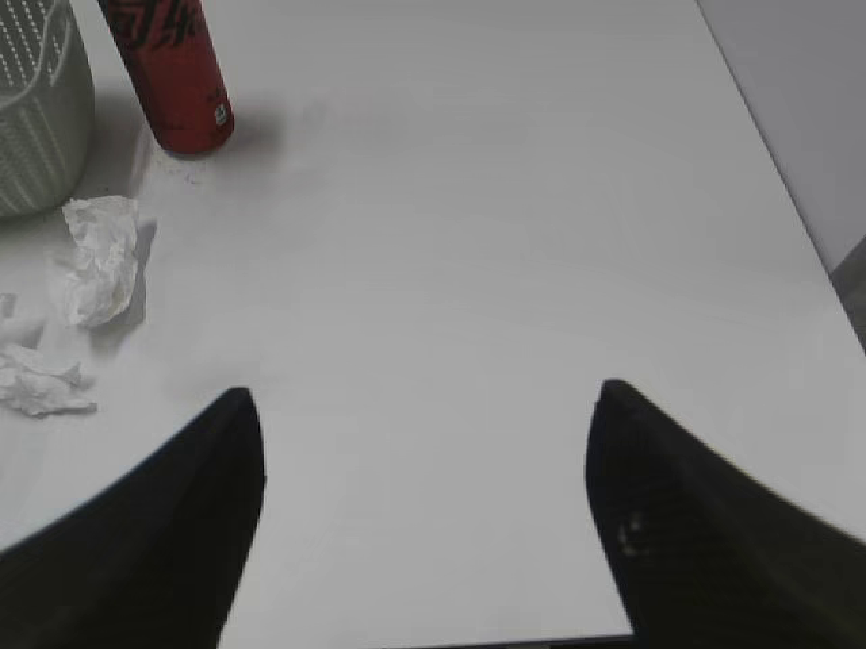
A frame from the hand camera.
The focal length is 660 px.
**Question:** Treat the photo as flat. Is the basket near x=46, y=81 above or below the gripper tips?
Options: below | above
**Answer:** above

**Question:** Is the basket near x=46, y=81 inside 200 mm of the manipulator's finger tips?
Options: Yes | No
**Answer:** No

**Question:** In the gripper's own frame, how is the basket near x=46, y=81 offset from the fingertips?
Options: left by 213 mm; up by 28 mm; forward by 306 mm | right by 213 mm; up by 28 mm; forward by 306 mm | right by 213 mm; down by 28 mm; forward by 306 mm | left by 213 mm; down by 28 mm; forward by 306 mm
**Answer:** left by 213 mm; up by 28 mm; forward by 306 mm

